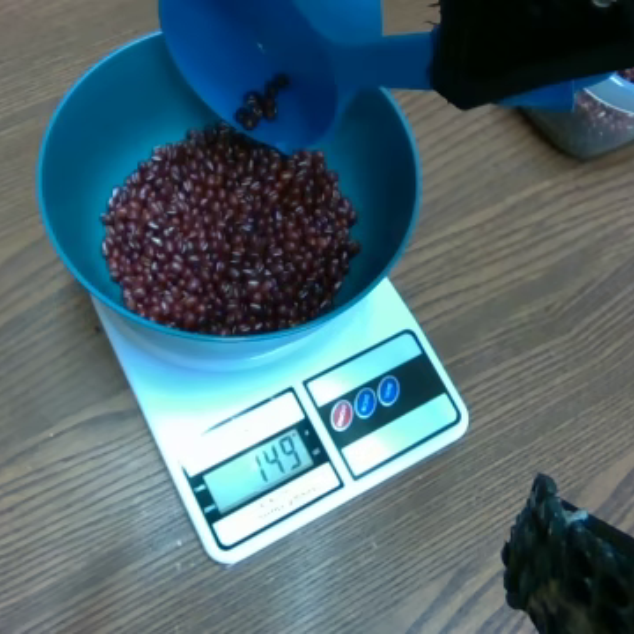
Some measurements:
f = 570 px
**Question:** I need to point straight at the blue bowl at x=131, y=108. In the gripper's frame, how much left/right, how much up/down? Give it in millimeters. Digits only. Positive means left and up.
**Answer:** (62, 40)

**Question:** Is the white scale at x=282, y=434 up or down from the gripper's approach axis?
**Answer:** down

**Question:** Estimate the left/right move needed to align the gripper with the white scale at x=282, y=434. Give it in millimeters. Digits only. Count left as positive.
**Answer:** -15

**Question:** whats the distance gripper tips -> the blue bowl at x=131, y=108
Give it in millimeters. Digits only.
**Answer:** 250

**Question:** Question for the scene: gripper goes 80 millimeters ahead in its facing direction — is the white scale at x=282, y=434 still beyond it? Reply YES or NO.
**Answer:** YES

